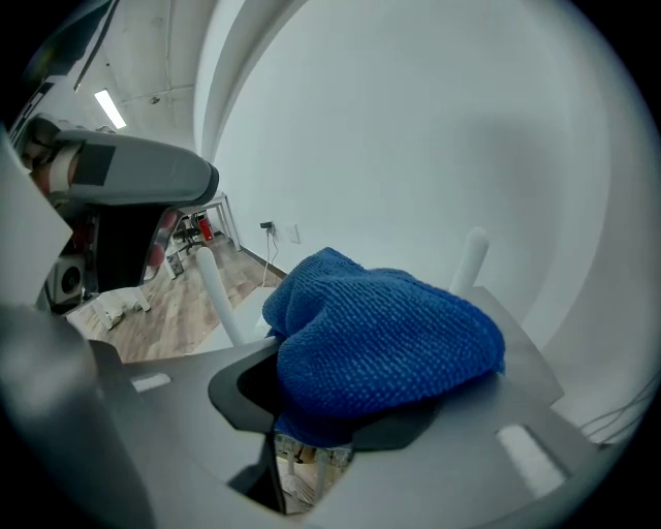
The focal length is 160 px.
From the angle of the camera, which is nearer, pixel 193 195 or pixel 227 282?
pixel 193 195

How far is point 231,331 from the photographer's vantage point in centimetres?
12.4

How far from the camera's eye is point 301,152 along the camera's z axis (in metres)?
0.491

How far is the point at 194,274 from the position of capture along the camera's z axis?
1.387 m

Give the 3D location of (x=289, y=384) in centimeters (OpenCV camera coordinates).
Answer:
(-1.9, 5.7, 6.0)

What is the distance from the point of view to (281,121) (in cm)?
48.9

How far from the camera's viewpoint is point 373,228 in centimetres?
41.5

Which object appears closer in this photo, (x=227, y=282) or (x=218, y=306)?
(x=218, y=306)

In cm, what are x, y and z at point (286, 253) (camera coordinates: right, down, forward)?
(-25.0, -4.8, 86.6)

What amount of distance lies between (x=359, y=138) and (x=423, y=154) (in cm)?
16.7

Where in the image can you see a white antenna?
[471,257]

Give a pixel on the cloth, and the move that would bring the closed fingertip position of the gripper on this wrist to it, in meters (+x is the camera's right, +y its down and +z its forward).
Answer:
[382,341], offset (0.027, -0.023, -0.053)

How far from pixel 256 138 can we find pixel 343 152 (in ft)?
2.083

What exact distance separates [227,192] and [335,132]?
1689 millimetres

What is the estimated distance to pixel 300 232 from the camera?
2.264ft

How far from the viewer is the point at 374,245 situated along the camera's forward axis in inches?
17.06

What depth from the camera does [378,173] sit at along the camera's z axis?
1.118ft

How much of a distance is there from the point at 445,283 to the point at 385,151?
0.337 meters

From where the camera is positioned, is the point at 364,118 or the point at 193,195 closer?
the point at 193,195
